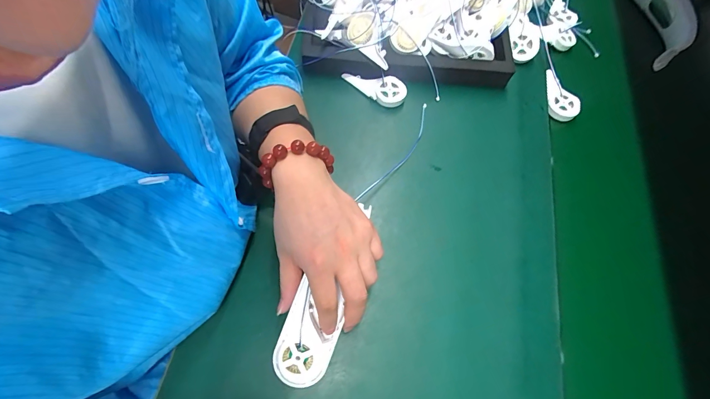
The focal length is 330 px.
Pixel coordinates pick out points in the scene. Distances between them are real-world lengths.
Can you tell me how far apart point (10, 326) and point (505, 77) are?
546 millimetres

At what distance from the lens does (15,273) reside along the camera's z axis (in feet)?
0.584

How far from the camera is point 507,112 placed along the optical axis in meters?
0.469

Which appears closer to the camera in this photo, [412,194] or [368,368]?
[368,368]

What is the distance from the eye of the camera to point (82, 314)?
228 millimetres

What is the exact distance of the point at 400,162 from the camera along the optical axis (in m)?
0.426

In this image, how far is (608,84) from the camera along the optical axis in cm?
53.3

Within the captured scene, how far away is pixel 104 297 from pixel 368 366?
9.42 inches

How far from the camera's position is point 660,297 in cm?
39.2

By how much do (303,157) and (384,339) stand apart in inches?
8.12

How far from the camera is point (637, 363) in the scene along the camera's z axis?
1.305 feet

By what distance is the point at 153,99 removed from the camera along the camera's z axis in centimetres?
21.4

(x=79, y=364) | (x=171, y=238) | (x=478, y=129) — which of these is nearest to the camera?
(x=79, y=364)

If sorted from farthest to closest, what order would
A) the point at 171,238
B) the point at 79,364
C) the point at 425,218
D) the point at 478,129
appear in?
1. the point at 478,129
2. the point at 425,218
3. the point at 171,238
4. the point at 79,364

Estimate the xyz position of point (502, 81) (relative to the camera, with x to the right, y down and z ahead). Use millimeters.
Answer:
(209, -166, 465)

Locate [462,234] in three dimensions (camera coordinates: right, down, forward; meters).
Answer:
(0.130, 0.043, 0.400)

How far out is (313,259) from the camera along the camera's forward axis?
28.7cm

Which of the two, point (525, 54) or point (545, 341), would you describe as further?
point (525, 54)

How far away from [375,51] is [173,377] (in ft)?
1.460

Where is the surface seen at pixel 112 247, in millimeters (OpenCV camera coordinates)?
(-176, 35, 241)

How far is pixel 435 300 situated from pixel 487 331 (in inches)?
2.44

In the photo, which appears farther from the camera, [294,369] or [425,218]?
[425,218]

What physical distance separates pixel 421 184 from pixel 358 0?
0.902 ft
